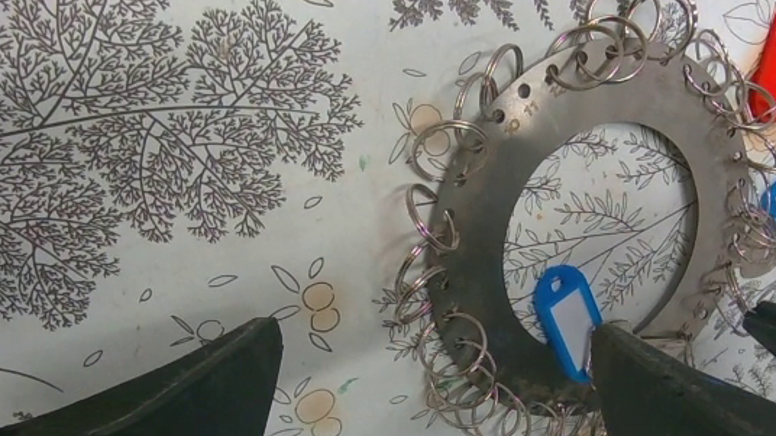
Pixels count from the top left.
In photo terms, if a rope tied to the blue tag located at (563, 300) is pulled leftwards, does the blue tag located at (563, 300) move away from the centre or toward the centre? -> toward the centre
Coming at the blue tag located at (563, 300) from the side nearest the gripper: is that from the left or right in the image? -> left
